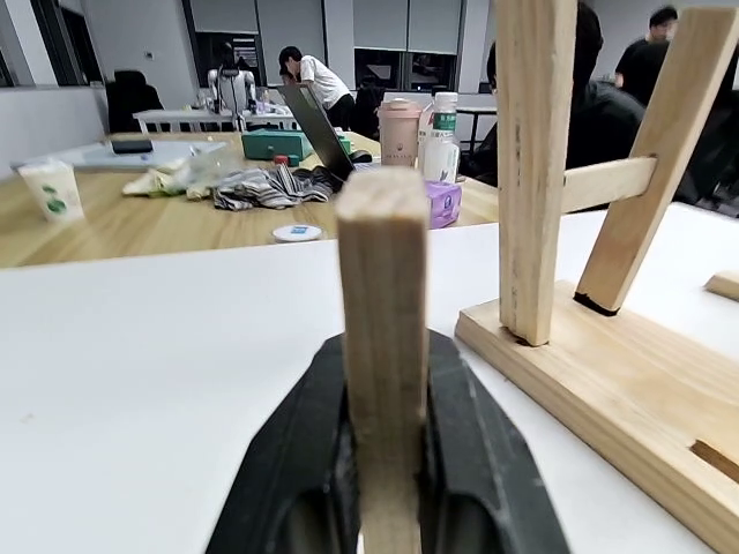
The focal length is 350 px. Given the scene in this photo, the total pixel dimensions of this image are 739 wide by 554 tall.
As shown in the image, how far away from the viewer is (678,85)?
0.744 feet

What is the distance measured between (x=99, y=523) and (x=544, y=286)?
10.96 inches

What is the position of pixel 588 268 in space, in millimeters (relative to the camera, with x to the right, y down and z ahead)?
(177, -31, 300)

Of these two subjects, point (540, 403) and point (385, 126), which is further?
point (385, 126)

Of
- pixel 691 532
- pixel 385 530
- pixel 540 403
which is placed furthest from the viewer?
pixel 540 403

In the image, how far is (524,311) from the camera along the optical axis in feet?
0.799

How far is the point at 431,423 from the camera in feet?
0.200

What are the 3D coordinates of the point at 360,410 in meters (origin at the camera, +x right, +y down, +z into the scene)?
(-0.004, 0.019, 0.063)

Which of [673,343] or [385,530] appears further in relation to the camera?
[673,343]

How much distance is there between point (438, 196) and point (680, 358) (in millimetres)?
404

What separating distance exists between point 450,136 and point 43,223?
73.0 centimetres

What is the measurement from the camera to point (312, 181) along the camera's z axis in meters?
0.809

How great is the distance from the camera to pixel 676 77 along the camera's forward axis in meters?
0.227

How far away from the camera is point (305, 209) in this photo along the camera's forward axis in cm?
69.8

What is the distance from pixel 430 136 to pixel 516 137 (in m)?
0.500

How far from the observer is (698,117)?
0.226 metres

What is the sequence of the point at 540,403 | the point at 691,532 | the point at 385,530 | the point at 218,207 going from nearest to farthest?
the point at 385,530 → the point at 691,532 → the point at 540,403 → the point at 218,207

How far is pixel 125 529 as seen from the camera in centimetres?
17.2

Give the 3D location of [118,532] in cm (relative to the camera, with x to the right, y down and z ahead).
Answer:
(-12.9, 11.2, 17.0)

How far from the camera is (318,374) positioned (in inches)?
2.83

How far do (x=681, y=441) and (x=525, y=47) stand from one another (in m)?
0.219

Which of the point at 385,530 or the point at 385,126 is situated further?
the point at 385,126

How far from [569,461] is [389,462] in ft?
0.614
